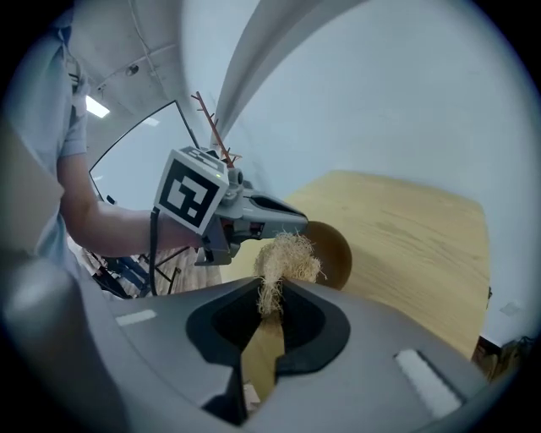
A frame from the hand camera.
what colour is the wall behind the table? pale bluish white
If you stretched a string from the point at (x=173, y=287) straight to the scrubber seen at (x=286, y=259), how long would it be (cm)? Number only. 192.0
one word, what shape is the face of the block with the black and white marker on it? square
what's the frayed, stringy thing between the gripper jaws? It's a bundle of straw-coloured fibres, likely a natural fibre scrubber.
